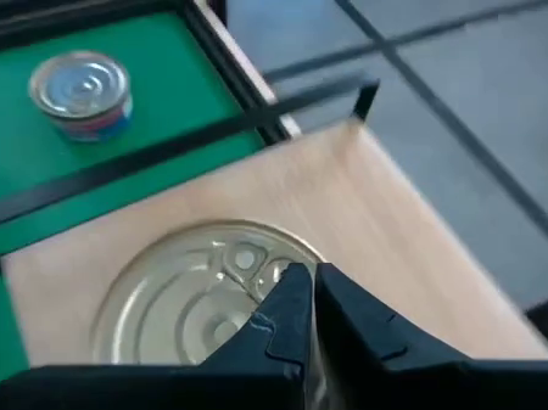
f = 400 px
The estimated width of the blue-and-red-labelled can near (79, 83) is 9.2 centimetres.
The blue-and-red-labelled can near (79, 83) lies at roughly 36.7 centimetres from the camera.
